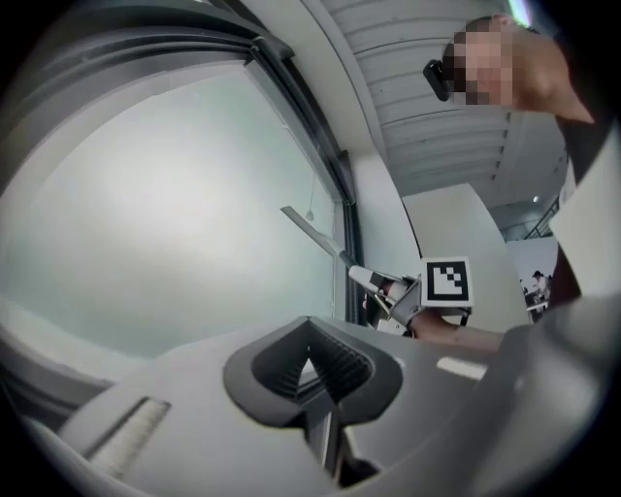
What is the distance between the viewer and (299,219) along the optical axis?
12.18 inches

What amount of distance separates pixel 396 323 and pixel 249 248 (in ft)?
0.824

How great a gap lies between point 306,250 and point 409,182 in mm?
1969

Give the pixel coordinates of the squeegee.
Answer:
(316, 234)

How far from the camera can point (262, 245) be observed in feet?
0.899

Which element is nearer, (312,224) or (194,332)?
(194,332)

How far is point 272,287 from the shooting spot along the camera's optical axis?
10.82 inches

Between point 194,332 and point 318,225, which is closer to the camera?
point 194,332

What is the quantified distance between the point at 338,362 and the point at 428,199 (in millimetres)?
850

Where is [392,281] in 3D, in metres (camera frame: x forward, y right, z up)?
(0.186, 0.113, -0.045)

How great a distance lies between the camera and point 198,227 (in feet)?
0.556

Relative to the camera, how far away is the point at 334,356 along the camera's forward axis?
0.076 metres

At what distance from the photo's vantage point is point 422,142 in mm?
1136

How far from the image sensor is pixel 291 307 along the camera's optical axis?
1.029ft

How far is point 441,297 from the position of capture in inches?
4.98

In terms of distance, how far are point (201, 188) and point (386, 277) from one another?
29.8 cm

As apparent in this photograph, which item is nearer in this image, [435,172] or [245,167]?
[245,167]

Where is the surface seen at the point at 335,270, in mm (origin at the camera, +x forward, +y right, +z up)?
(585, 98, -85)
